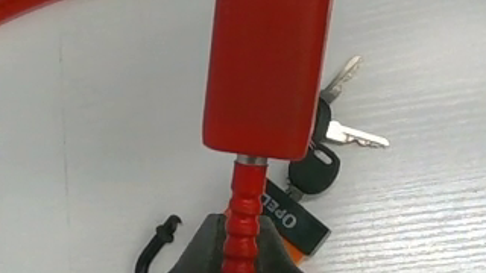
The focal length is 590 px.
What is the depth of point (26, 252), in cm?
30.5
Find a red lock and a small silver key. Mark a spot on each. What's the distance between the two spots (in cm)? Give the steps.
Red lock: at (272, 8), depth: about 8.7 cm
Small silver key: at (340, 134), depth: about 29.1 cm
Offset in the image plane: about 4.3 cm
Depth offset = 29.1 - 8.7 = 20.4 cm
Total distance = sqrt(offset in the image plane^2 + depth offset^2) = sqrt(4.3^2 + 20.4^2) = 20.8 cm
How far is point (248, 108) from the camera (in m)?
0.090
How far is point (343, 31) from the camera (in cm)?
30.9
